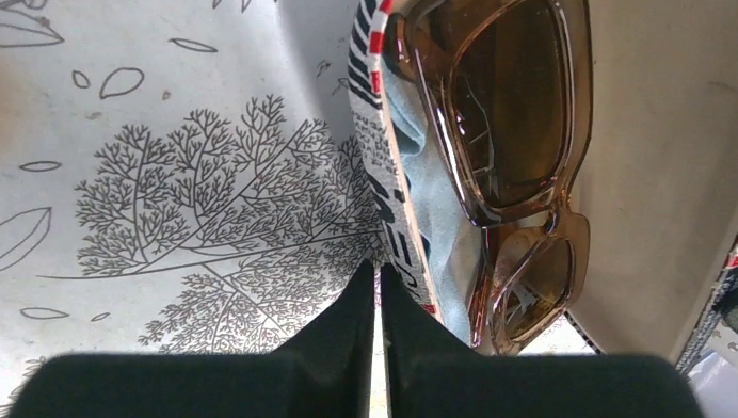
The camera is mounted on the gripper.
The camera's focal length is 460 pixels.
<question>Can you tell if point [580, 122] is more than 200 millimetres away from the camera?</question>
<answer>No.</answer>
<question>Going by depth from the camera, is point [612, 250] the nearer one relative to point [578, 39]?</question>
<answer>No.</answer>
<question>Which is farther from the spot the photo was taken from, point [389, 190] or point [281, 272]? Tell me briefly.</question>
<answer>It would be point [281, 272].</answer>
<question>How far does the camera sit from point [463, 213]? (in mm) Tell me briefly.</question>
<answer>134 millimetres, roughly.</answer>
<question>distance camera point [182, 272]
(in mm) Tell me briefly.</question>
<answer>Roughly 116 millimetres.</answer>
